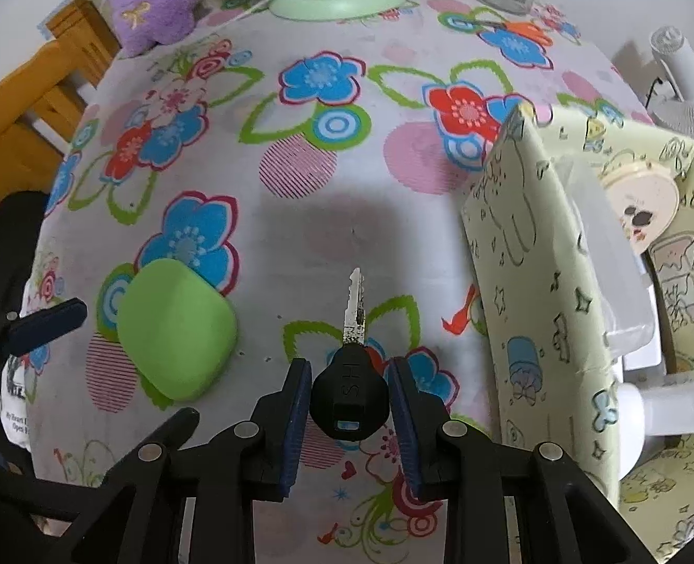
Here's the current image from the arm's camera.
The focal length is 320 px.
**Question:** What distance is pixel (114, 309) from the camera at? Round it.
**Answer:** That's 7in.

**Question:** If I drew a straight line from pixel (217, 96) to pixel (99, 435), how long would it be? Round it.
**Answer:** Just about 12in.

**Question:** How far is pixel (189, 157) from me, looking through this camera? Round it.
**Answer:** 9in from the camera.

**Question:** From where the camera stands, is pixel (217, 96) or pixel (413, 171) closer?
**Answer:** Pixel (413, 171).

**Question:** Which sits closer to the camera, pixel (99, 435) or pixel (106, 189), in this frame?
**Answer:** It's pixel (99, 435).

